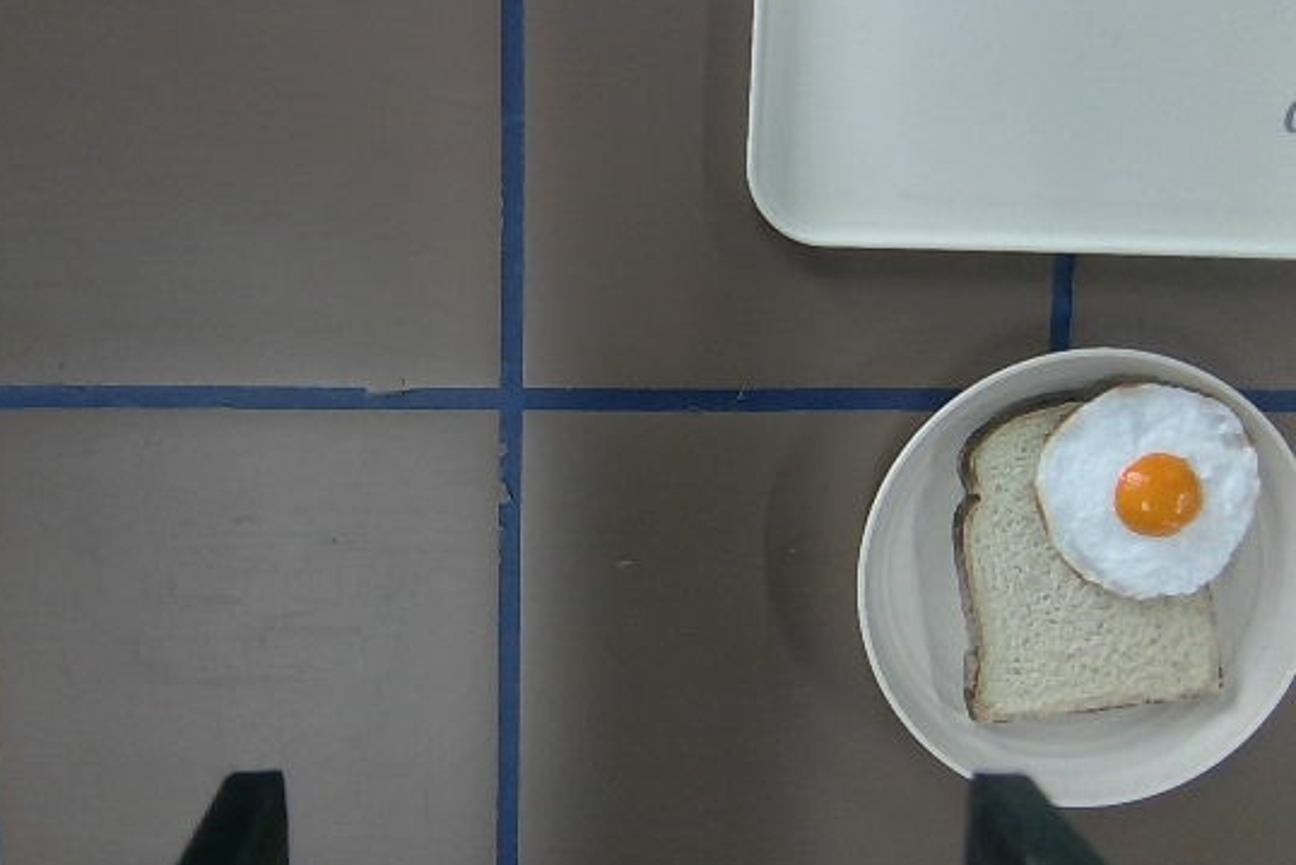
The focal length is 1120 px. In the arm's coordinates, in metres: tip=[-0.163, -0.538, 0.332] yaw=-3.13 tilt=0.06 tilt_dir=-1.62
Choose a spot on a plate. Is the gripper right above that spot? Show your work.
Plate: at (1128, 755)
Going straight down, the gripper lands at: (563, 488)
Error right in the picture ≈ 0.245 m
Error up in the picture ≈ -0.122 m
Picture right, in the arm's axes = (cos(yaw), sin(yaw)) = (cos(-3.13), sin(-3.13)) = (-1.000, -0.012)
Picture up, in the arm's axes = (-sin(yaw), cos(yaw)) = (0.012, -1.000)
Move = error right × picture right + error up × picture up = 0.245 × (-1.000, -0.012) + (-0.122) × (0.012, -1.000) = (-0.246, 0.119) m
Goal = tip + move = (-0.163, -0.538) + (-0.246, 0.119) = (-0.409, -0.419) m
Length of the move = √((-0.246)² + 0.119²) = 0.273 m
Lined up (within 0.02 m)? 0.273 ≥ 0.02, so no
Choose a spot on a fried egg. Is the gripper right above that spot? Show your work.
Fried egg: at (1147, 468)
Going straight down, the gripper lands at: (563, 488)
Error right in the picture ≈ 0.242 m
Error up in the picture ≈ 0.006 m
Picture right, in the arm's axes = (cos(yaw), sin(yaw)) = (cos(-3.13), sin(-3.13)) = (-1.000, -0.012)
Picture up, in the arm's axes = (-sin(yaw), cos(yaw)) = (0.012, -1.000)
Move = error right × picture right + error up × picture up = 0.242 × (-1.000, -0.012) + 0.006 × (0.012, -1.000) = (-0.242, -0.009) m
Goal = tip + move = (-0.163, -0.538) + (-0.242, -0.009) = (-0.405, -0.547) m
Length of the move = √((-0.242)² + (-0.009)²) = 0.242 m
Lined up (within 0.02 m)? 0.242 ≥ 0.02, so no
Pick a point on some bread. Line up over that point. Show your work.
Bread: at (1063, 646)
Going straight down, the gripper lands at: (563, 488)
Error right in the picture ≈ 0.213 m
Error up in the picture ≈ -0.071 m
Picture right, in the arm's axes = (cos(yaw), sin(yaw)) = (cos(-3.13), sin(-3.13)) = (-1.000, -0.012)
Picture up, in the arm's axes = (-sin(yaw), cos(yaw)) = (0.012, -1.000)
Move = error right × picture right + error up × picture up = 0.213 × (-1.000, -0.012) + (-0.071) × (0.012, -1.000) = (-0.214, 0.068) m
Goal = tip + move = (-0.163, -0.538) + (-0.214, 0.068) = (-0.377, -0.470) m
Length of the move = √((-0.214)² + 0.068²) = 0.225 m
Lined up already (within 0.02 m)? 0.225 ≥ 0.02, so no
